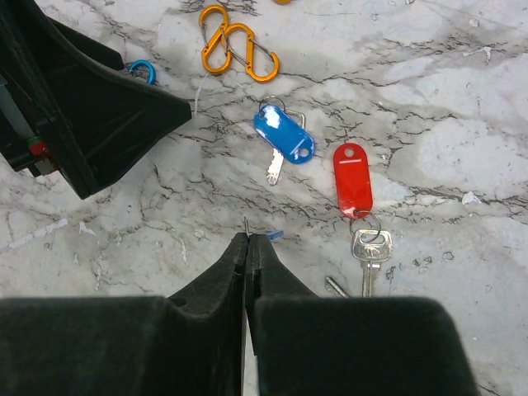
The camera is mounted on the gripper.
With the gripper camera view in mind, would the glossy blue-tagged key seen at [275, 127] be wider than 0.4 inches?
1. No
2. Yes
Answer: 2.
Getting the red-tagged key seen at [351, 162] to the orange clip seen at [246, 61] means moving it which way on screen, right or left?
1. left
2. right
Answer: 1.
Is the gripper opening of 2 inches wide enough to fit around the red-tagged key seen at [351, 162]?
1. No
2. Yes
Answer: 2.
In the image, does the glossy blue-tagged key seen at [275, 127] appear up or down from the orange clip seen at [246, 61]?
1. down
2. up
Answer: 1.
